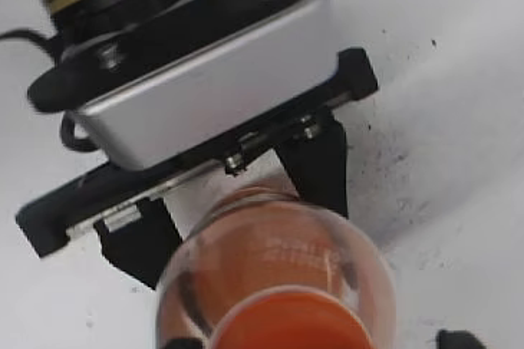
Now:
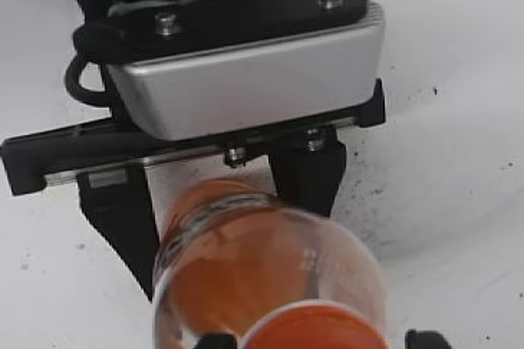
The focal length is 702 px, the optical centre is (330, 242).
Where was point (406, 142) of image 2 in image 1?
[417, 101]
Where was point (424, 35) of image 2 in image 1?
out of view
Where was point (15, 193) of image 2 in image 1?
[40, 254]
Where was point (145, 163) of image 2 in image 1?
[154, 193]
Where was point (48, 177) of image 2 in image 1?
[69, 231]
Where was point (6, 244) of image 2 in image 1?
[65, 306]
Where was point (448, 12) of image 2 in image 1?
out of view
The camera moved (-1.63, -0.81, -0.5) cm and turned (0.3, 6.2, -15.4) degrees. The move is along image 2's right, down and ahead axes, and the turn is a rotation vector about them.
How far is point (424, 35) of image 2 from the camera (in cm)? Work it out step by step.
In image 1: out of view, so can't triangulate
Depth ~ 34.5 cm
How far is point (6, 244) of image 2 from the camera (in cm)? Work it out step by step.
In image 1: (65, 306)
Lens distortion: small
Corrected for the turn = (65, 306) rotated by (-0.3, -6.2, 15.4) degrees = (-34, 226)
Parallax in x = -34 - 6 = -40 px
Pixels from centre = -34 - 330 = -364 px
Depth = (focal length * move right - pixels from centre * move ahead) / parallax = (702 * (-1.63) - (-364) * (-0.5)) / (-40) = (-1144.26 - 182) / (-40) = -1326.26 / (-40) = 33.2 cm
